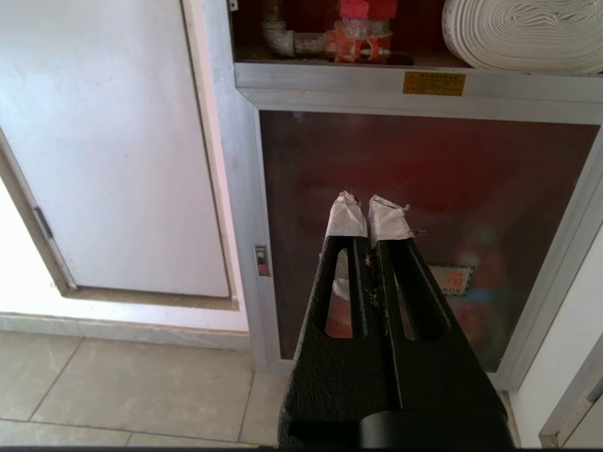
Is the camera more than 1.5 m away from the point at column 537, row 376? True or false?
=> False.
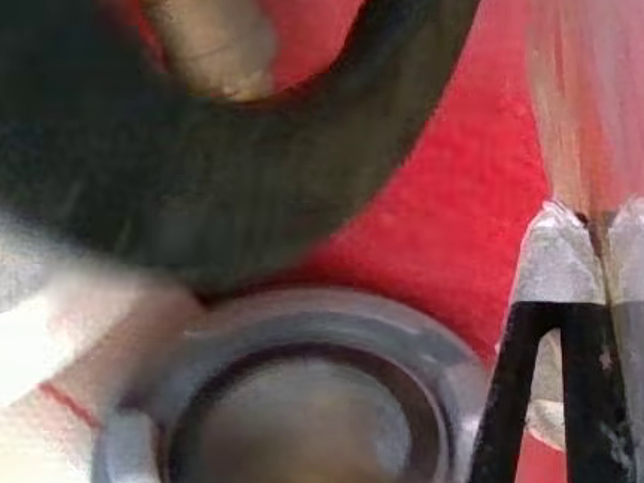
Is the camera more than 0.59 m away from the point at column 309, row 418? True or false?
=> False.
